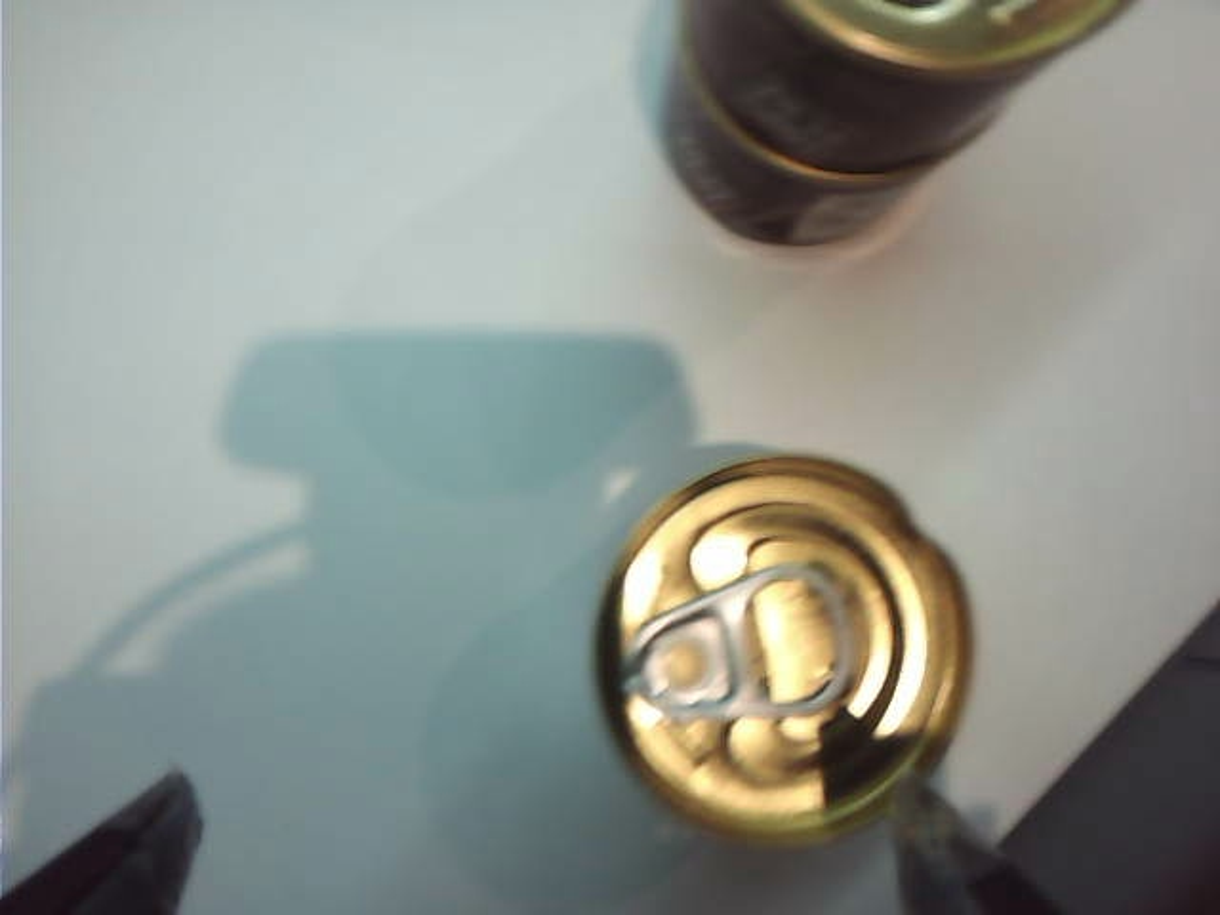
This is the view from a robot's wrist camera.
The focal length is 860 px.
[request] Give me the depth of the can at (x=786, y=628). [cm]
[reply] 12.5 centimetres.
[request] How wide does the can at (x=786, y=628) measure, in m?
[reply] 0.053 metres.
